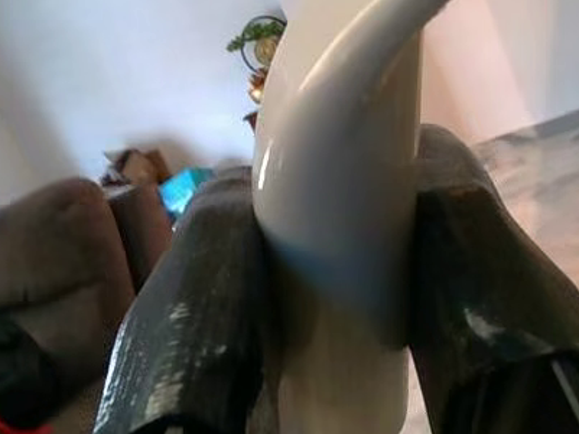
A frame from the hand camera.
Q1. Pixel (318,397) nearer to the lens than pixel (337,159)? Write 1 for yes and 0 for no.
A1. 0

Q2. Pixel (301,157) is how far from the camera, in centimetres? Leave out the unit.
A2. 6.4

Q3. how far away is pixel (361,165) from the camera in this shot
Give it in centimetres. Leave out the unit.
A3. 6.3

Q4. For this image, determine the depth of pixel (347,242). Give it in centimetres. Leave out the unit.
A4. 6.9

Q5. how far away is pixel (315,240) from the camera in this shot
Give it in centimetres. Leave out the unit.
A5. 7.0

